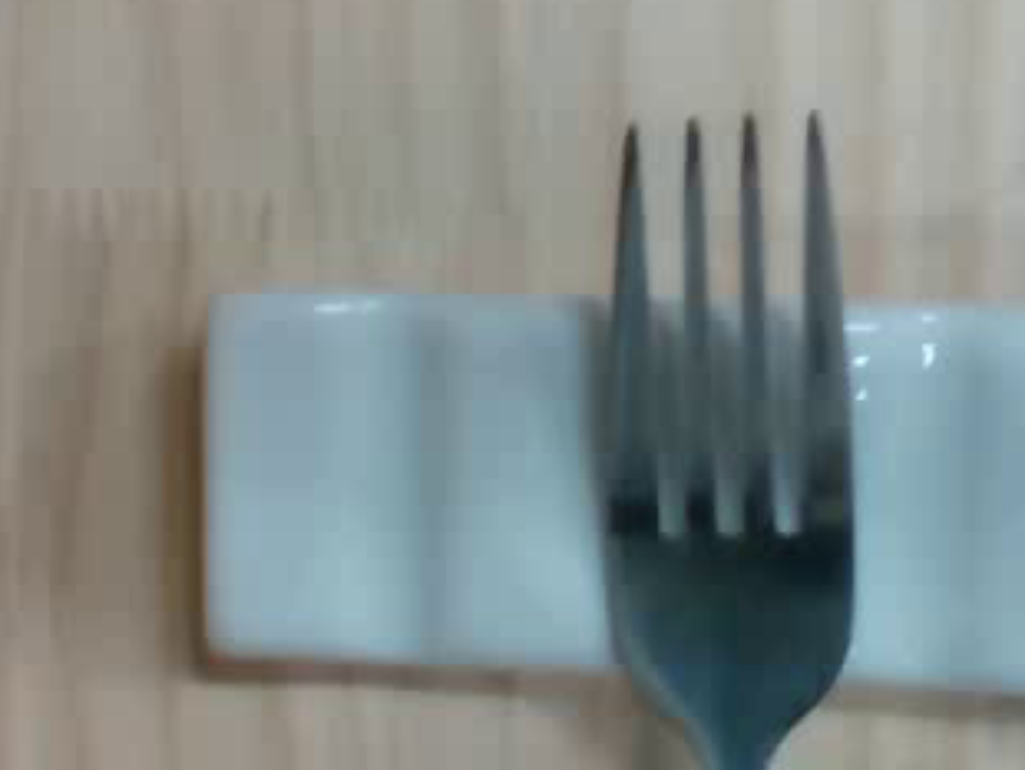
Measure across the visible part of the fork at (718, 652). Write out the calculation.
True span ~ 2.6 cm
Edge pixels: (620, 656), (848, 649)
Span in pixels = sqrt((848 - 620)**2 + (656 - 649)**2) = 228 px
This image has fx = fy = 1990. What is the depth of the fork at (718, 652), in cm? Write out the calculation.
Depth = focal length * true span / span in pixels = 1990 * 2.6 / 228 = 22.7 cm
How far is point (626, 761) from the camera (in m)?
0.25
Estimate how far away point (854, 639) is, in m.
0.23
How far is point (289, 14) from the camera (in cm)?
25.5
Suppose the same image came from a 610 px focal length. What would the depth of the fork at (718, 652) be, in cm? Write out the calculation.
Depth = focal length * true span / span in pixels = 610 * 2.6 / 228 = 7.0 cm
